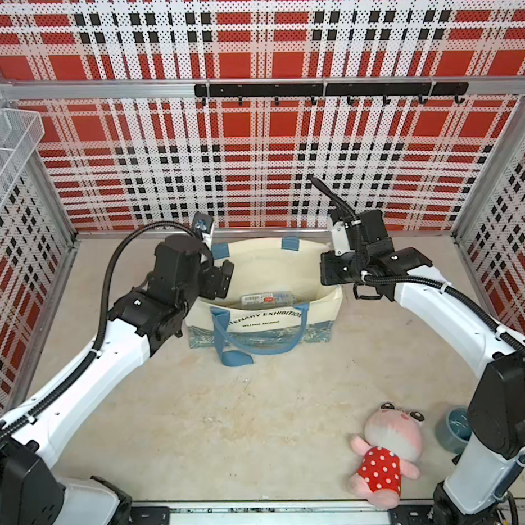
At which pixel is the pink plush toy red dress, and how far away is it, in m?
(390, 445), 0.786 m
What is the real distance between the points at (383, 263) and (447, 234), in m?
0.753
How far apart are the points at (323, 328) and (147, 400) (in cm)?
43.4
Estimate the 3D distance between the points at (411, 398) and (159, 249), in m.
0.665
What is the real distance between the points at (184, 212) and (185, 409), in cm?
58.9
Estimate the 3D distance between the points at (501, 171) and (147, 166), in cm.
92.4
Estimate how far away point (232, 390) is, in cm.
92.1
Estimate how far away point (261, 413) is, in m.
0.899
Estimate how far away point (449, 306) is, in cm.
55.1
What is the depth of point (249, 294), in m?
1.006
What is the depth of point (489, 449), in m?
0.513
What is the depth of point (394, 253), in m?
0.648
